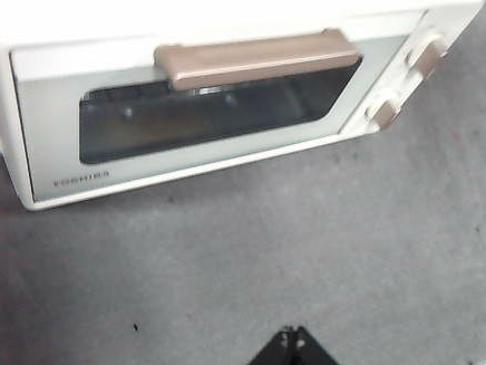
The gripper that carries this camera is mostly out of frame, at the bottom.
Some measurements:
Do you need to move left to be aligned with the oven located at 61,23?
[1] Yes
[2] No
1
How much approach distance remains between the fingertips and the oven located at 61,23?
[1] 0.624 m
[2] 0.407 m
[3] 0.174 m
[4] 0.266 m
3
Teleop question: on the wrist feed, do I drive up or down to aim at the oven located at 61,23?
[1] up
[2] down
1
